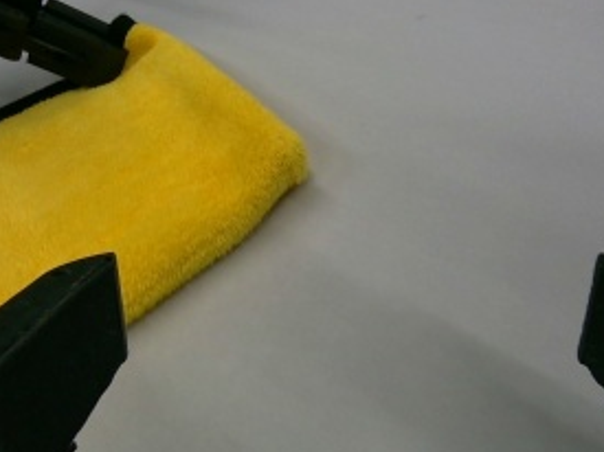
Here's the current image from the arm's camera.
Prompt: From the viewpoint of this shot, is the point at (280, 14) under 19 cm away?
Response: no

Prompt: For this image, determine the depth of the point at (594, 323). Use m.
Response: In this image, the depth of the point at (594, 323) is roughly 0.086 m.

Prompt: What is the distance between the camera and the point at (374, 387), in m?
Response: The camera is separated from the point at (374, 387) by 0.133 m.

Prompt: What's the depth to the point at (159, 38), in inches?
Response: The z-distance from the camera to the point at (159, 38) is 9.1 in.

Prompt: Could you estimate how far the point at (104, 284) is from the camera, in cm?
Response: The estimated depth of the point at (104, 284) from the camera is 8.5 cm.

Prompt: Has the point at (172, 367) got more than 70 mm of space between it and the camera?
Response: yes

